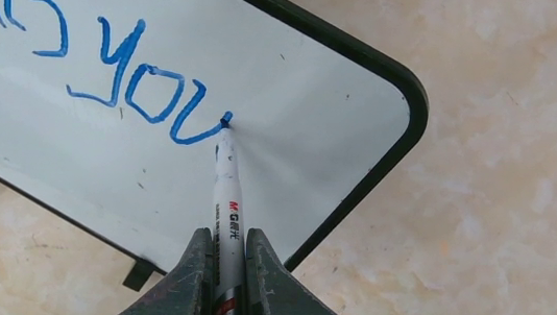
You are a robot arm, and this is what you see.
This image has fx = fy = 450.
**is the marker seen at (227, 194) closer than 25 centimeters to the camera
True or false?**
true

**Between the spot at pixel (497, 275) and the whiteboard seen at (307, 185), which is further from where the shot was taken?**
spot at pixel (497, 275)

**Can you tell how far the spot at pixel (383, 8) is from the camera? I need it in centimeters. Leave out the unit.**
32.6

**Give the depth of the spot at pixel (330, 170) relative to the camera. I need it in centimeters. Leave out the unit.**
18.0

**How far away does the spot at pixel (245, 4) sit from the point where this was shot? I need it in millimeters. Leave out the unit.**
147

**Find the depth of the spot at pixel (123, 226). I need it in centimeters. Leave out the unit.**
26.9

